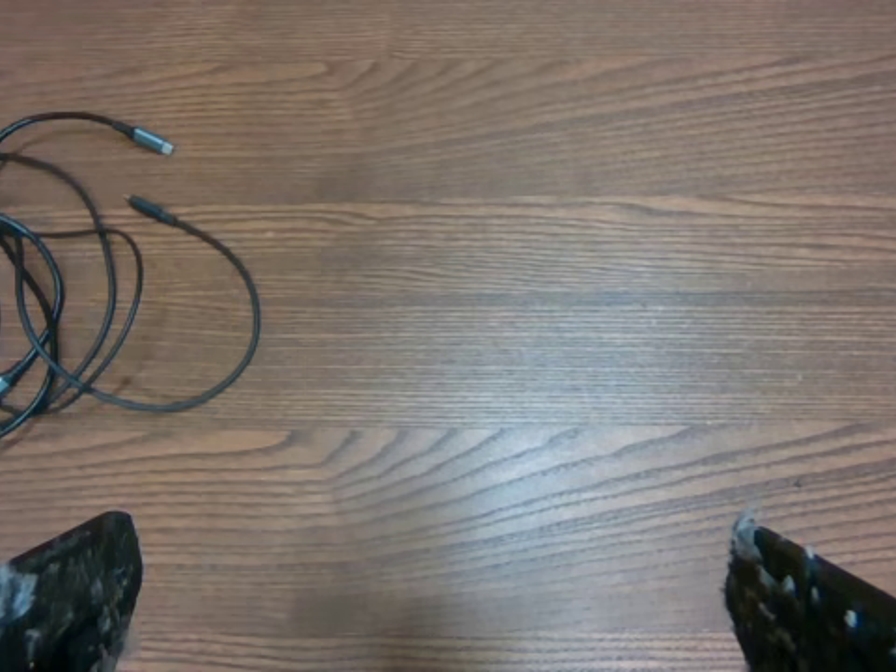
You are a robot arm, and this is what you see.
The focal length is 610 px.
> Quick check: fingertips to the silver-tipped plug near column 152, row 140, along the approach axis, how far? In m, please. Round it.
Close to 0.39 m.
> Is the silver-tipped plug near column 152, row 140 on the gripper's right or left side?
Left.
